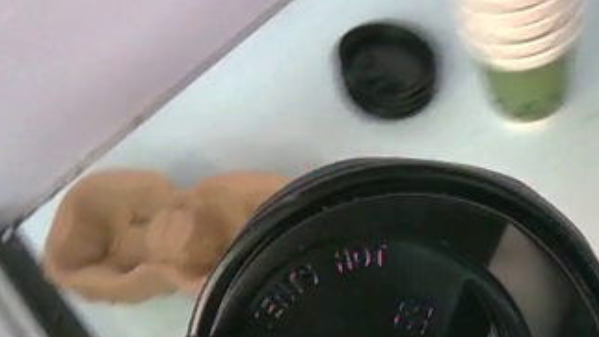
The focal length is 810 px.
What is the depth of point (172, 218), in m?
0.631
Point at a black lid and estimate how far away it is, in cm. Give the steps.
Pixel: (384, 53)
Edges: (339, 70), (436, 70)
Size in the image = 436 - 339 = 97 px
True size: about 8.5 cm
Depth = focal length * true size / size in the image = 810 * 8.5 / 97 = 71.0 cm
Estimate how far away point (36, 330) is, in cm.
70.2
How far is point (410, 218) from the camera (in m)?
0.146
